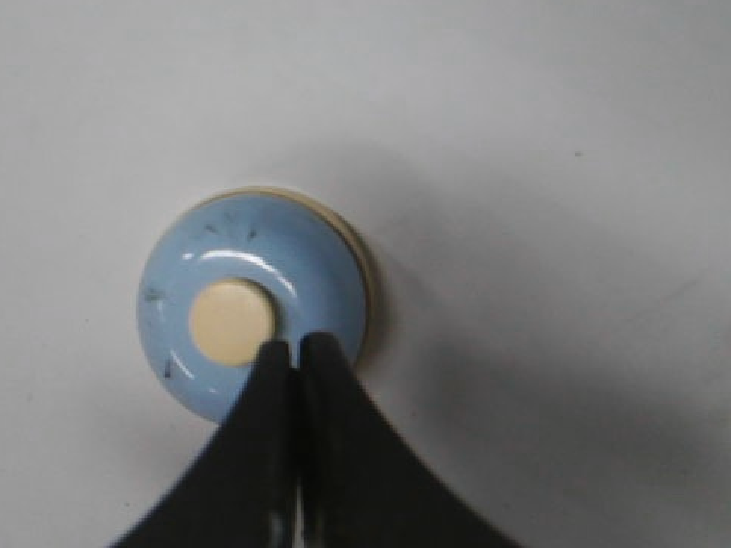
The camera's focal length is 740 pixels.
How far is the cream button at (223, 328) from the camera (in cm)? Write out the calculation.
Actual size ≈ 2.1 cm
Edge pixels: (201, 351), (263, 289)
Size in the image = sqrt((263 - 201)^2 + (351 - 289)^2) = 88 px
Distance from the camera = focal length * actual size / size in the image = 740 * 2.1 / 88 = 17.7 cm
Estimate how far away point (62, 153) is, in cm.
21.8
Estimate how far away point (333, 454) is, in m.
0.08
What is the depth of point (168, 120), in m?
0.21
